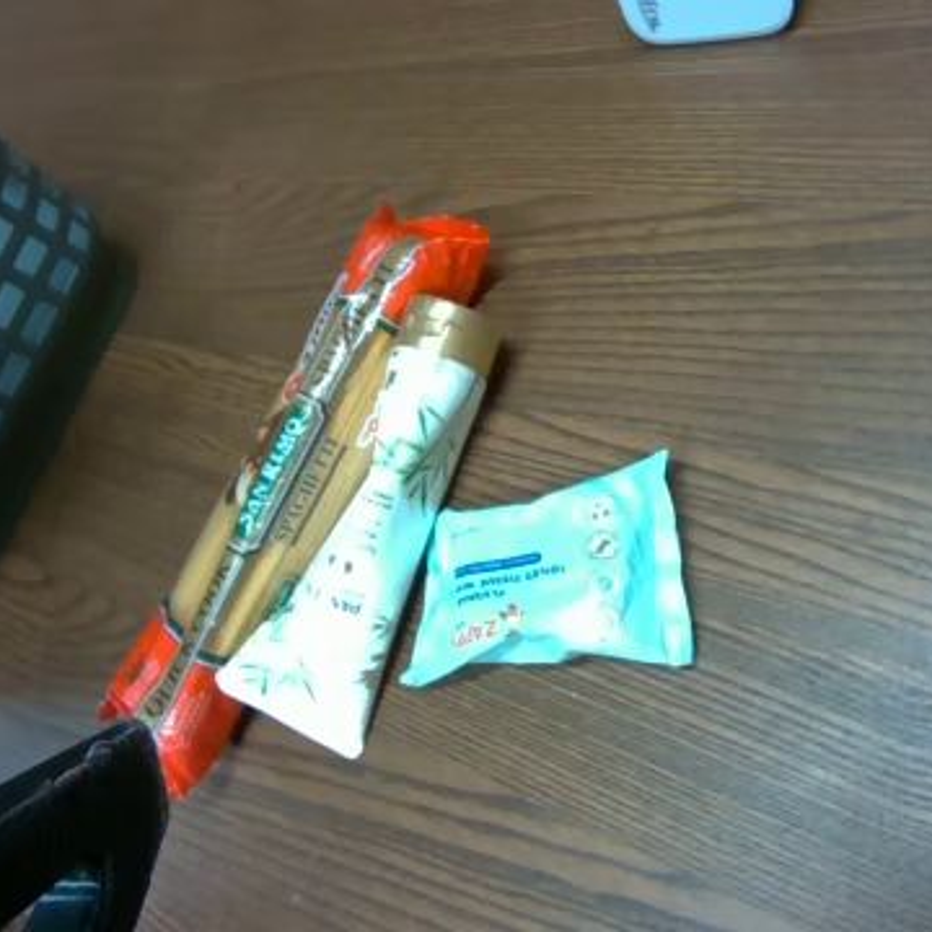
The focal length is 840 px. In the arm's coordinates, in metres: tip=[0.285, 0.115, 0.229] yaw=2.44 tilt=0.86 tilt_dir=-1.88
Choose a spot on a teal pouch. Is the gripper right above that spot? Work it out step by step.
Teal pouch: at (552, 591)
Spot straight below the gripper: (833, 770)
Error right in the image ≈ -0.100 m
Error up in the image ≈ 0.067 m
Image right, in the arm's axes = (cos(yaw), sin(yaw)) = (cos(2.44), sin(2.44)) = (-0.764, 0.645)
Image up, in the arm's axes = (-sin(yaw), cos(yaw)) = (-0.645, -0.764)
Move = error right * image right + error up * image up = -0.100 * (-0.764, 0.645) + 0.067 * (-0.645, -0.764) = (0.033, -0.116) m
Goal = tip + move = (0.285, 0.115) + (0.033, -0.116) = (0.318, -0.001) m
Length of the move = sqrt(0.033^2 + (-0.116)^2) = 0.121 m
Lined up (within 0.02 m)? 0.121 >= 0.02, so no
